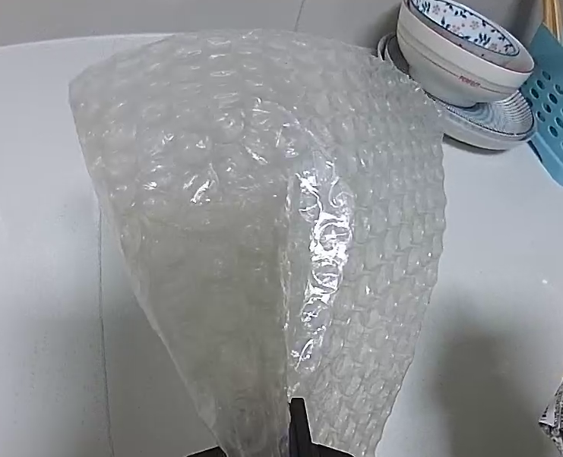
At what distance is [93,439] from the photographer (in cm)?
21.5

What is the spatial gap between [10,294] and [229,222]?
20.0 centimetres

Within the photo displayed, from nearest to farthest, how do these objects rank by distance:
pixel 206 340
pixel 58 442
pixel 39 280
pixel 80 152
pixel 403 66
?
pixel 206 340 → pixel 58 442 → pixel 39 280 → pixel 80 152 → pixel 403 66

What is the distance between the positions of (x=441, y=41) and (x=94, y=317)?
14.64 inches

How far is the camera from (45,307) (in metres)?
0.255

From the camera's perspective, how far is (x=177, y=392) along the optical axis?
0.796 feet

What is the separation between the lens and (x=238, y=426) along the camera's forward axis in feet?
0.367

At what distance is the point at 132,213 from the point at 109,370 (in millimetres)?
147

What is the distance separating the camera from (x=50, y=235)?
0.286m

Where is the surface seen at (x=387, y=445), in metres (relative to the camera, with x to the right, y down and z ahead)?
(0.064, 0.126, 0.250)

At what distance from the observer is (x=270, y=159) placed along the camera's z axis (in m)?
0.141

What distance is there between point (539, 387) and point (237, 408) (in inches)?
11.36

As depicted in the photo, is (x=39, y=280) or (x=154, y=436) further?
(x=39, y=280)

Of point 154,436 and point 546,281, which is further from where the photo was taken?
point 546,281

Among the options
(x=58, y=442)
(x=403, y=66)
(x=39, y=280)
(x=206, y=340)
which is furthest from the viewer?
(x=403, y=66)

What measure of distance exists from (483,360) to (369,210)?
22.2 cm

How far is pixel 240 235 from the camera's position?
0.130 metres

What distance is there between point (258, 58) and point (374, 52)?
0.416m

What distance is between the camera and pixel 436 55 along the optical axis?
0.409m

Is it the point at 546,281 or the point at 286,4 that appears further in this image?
the point at 286,4

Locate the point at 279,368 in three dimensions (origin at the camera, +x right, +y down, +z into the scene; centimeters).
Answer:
(0.0, 3.6, 11.7)

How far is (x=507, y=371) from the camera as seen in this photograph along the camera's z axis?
302 millimetres

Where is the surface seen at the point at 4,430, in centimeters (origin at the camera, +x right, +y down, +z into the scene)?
(-15.2, 10.4, 20.4)
